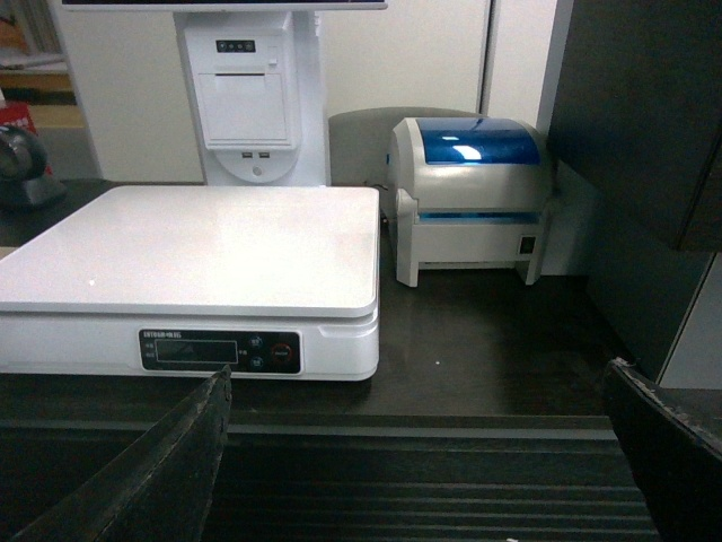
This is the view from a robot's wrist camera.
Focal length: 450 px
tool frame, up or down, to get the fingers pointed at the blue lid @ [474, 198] Down
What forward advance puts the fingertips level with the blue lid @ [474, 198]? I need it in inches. Approximately 15.5 inches
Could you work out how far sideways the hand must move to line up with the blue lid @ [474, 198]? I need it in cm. 9.9 centimeters to the right
